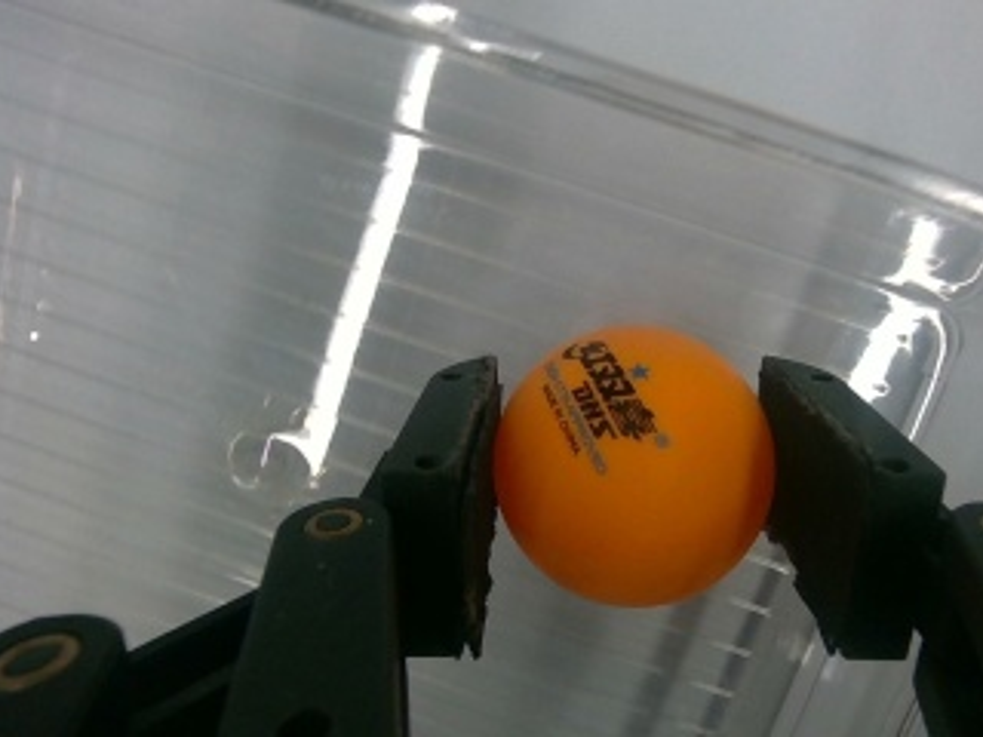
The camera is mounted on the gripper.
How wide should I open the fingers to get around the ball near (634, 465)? 3.6 cm
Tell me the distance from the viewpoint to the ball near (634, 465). 7.9 cm
